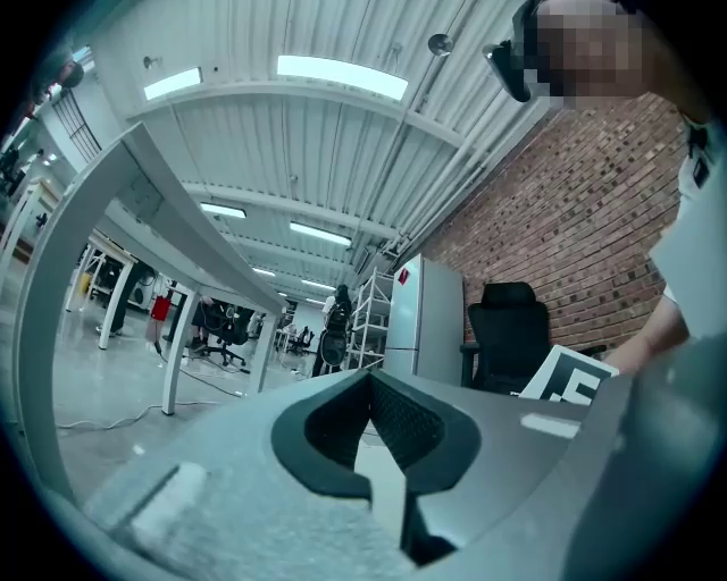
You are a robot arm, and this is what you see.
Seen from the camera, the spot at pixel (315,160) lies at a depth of 2.02 m.
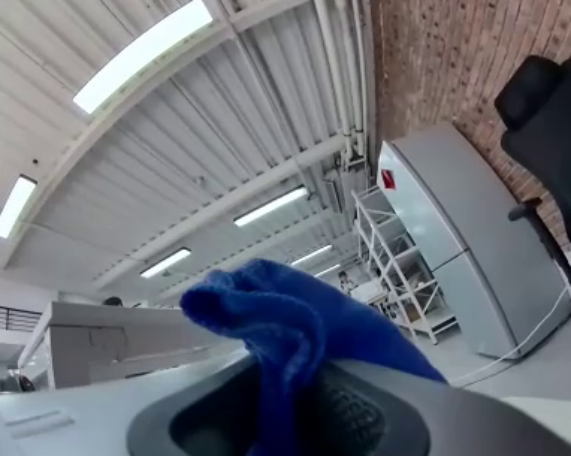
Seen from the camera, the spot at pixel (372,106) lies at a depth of 2.31 m.
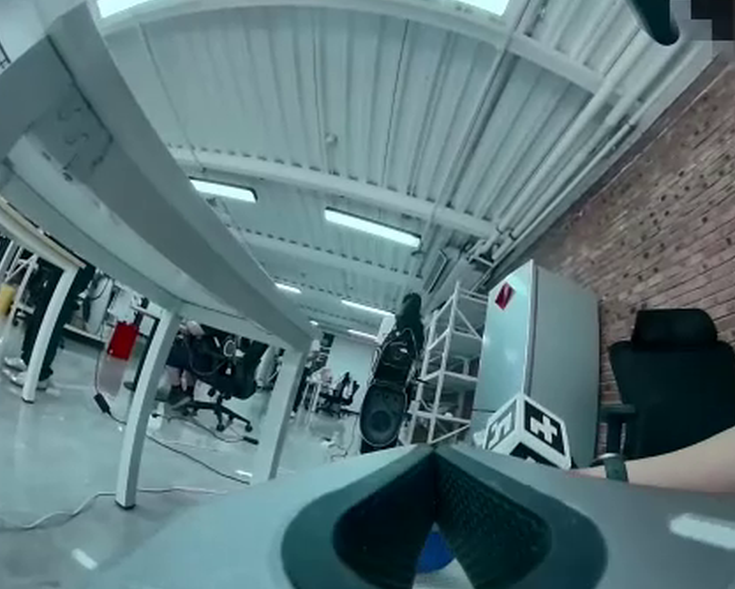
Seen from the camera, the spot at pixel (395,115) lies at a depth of 2.13 m.
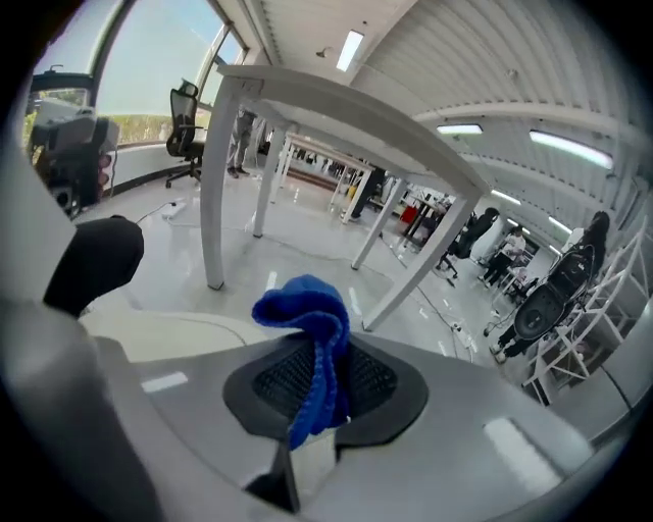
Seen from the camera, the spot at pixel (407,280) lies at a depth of 0.51 m.
